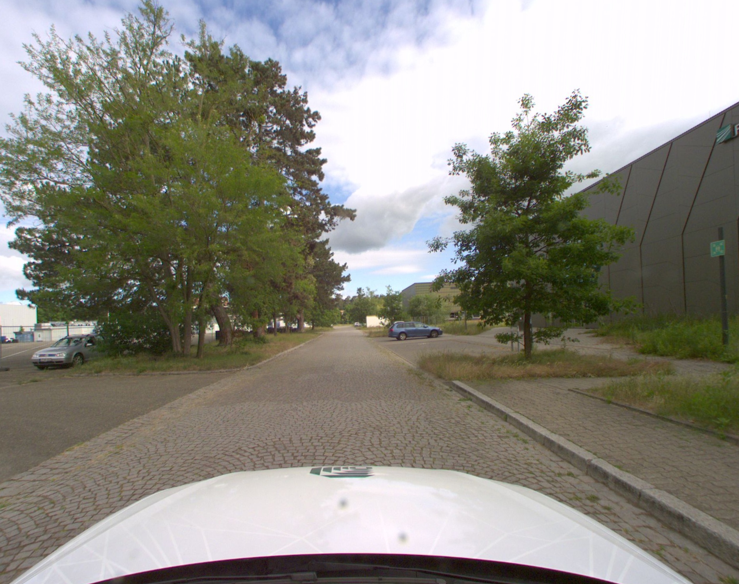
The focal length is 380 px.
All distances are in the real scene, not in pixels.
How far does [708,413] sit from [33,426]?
9847mm

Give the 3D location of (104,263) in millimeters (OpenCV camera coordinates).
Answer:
(-9030, -949, 12325)

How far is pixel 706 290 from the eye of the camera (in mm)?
19927

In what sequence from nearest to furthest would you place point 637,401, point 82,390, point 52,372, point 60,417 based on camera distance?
point 637,401 < point 60,417 < point 82,390 < point 52,372

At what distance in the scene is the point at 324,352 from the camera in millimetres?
19794

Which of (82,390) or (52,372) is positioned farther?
(52,372)

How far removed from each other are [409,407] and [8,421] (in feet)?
23.6

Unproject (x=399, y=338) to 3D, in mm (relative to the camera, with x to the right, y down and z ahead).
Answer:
(2526, 4049, 33288)

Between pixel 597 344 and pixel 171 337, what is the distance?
18.1m

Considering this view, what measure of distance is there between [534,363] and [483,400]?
4006 mm

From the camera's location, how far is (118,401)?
7.81 metres

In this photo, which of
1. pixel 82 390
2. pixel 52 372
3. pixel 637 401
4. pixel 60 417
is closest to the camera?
pixel 637 401

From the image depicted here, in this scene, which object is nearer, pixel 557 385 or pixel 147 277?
pixel 557 385

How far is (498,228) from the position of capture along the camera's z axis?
372 inches

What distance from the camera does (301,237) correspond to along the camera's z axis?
13790 millimetres

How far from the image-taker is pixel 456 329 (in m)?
36.0

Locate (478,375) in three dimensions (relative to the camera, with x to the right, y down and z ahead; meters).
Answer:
(2.55, 1.97, 9.18)

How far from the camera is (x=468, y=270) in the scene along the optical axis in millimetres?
11231

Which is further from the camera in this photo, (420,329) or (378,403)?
(420,329)

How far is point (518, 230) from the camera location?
10.8 meters

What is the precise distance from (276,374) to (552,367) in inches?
305

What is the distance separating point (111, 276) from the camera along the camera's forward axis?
1403cm

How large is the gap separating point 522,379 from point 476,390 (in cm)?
163
